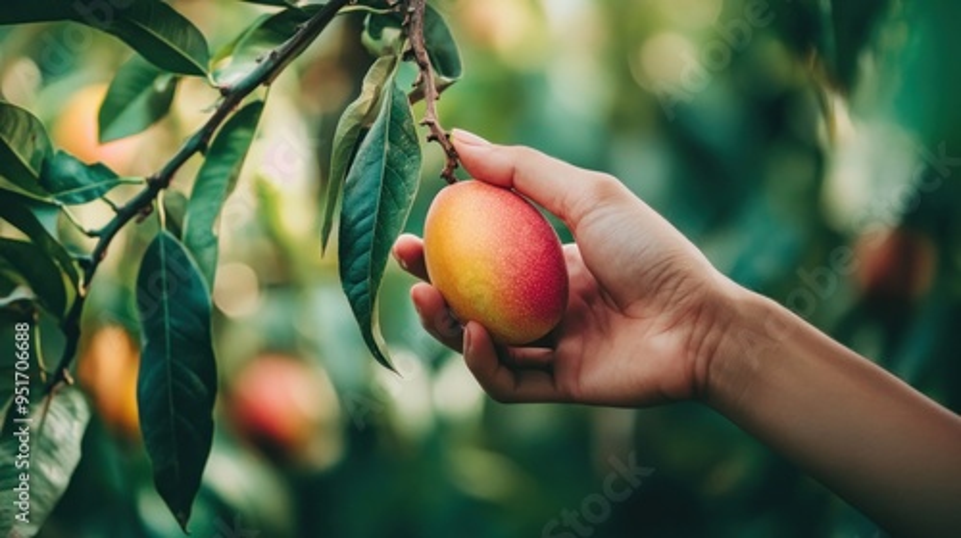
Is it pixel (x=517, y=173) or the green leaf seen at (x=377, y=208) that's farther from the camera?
Pixel (x=517, y=173).

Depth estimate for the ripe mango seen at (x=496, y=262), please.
780mm.

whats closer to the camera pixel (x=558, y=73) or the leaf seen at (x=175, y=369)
The leaf seen at (x=175, y=369).

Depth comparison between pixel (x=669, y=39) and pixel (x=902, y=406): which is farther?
Pixel (x=669, y=39).

